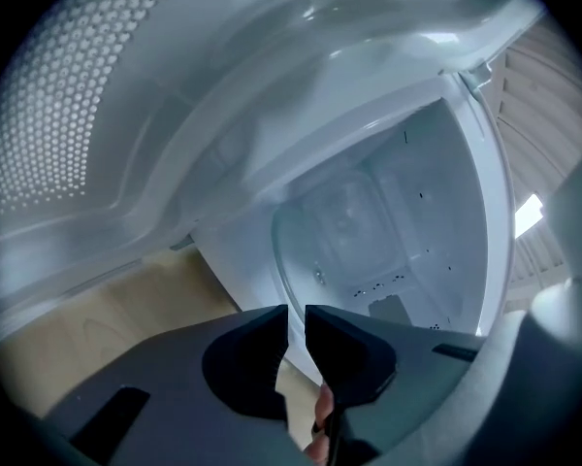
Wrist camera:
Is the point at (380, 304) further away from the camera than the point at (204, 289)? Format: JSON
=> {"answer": true}
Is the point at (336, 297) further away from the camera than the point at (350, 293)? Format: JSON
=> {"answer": false}
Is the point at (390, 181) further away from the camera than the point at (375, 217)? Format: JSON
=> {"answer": false}
